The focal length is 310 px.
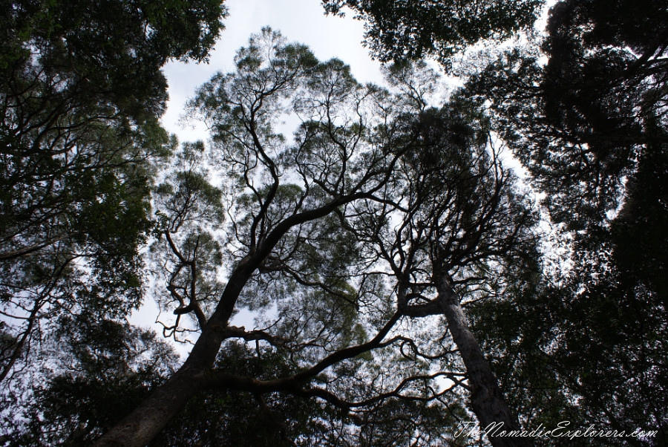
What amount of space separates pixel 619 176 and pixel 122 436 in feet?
43.5

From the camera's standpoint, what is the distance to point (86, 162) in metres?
5.23

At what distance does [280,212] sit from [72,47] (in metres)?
6.88

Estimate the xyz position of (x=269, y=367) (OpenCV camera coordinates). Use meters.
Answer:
(-1.60, 3.55, 7.54)

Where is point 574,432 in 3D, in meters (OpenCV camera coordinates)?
(4.15, 3.60, 5.26)

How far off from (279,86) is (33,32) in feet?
19.1

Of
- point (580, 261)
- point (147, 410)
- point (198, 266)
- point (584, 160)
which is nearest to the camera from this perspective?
point (147, 410)

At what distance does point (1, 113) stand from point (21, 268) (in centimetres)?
526

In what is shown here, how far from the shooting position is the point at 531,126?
9.22 m

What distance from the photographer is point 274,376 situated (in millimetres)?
7461

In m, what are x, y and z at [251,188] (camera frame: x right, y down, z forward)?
(-2.60, -1.12, 9.66)

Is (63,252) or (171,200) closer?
(63,252)

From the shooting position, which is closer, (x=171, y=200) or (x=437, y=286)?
(x=437, y=286)

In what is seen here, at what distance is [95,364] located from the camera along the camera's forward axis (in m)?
7.32

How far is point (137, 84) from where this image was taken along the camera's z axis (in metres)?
7.22

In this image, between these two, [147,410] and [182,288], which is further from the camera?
[182,288]

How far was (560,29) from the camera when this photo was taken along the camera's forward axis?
9.45 m

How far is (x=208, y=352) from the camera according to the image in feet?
19.8

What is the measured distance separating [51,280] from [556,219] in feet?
45.2

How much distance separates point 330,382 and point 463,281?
4.58 metres

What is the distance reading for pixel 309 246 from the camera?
1132cm

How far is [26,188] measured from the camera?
17.2 ft

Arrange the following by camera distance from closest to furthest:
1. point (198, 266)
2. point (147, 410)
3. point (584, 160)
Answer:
point (147, 410), point (584, 160), point (198, 266)
